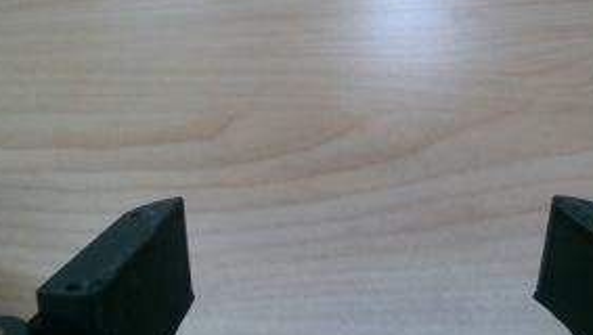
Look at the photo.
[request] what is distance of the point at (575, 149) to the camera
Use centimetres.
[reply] 16.2
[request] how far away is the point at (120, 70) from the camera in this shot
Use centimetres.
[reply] 22.0
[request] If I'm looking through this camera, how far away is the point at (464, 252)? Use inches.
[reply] 5.7
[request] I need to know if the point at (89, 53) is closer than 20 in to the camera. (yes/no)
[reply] yes
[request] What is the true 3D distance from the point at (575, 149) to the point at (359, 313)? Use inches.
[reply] 4.0
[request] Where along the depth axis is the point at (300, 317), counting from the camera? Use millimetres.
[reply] 140
